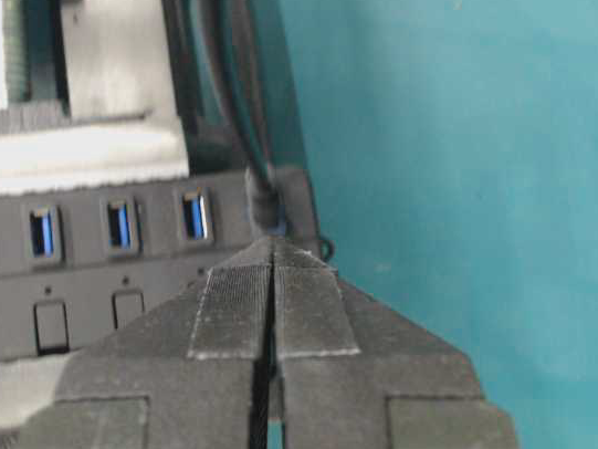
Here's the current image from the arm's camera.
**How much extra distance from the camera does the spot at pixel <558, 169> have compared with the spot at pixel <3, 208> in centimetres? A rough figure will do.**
9

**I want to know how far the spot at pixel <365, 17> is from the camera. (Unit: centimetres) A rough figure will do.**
28

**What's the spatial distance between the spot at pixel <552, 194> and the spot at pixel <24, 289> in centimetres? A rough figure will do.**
19

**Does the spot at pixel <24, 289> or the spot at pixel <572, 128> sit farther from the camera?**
spot at pixel <572, 128>

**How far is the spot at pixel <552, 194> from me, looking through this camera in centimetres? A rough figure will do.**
28

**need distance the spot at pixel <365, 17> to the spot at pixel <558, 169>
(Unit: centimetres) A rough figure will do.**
10

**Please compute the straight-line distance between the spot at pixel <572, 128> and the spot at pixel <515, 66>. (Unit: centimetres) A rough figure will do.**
3

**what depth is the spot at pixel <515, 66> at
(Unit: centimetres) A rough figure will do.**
29

